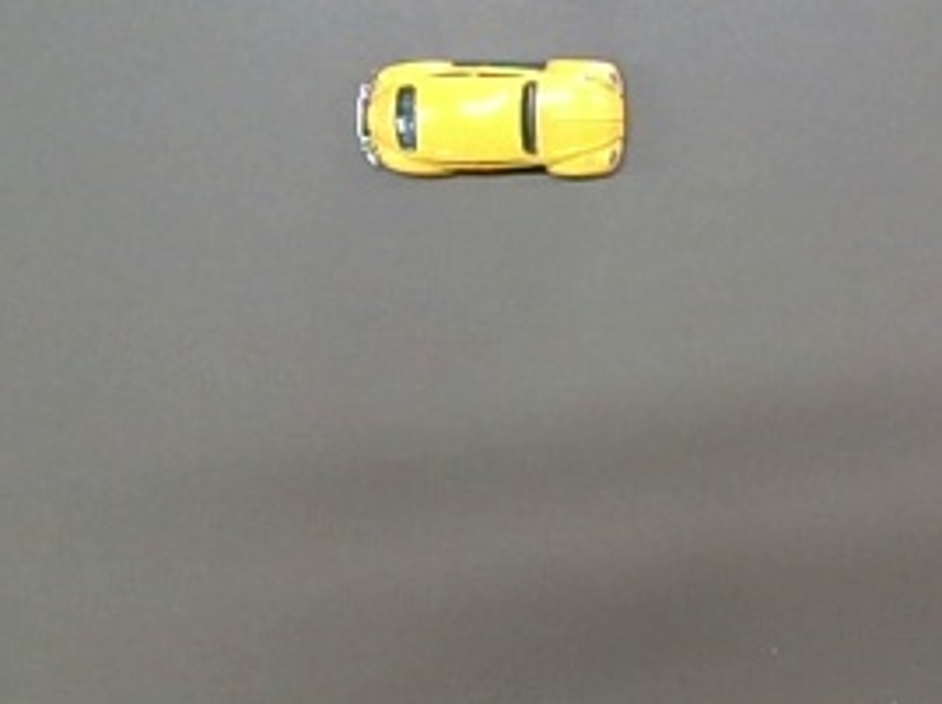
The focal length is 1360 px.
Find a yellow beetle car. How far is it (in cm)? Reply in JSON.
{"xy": [428, 113], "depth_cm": 54.7}
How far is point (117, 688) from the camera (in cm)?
61.8
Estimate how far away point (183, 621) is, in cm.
61.3
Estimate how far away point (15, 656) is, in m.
0.616
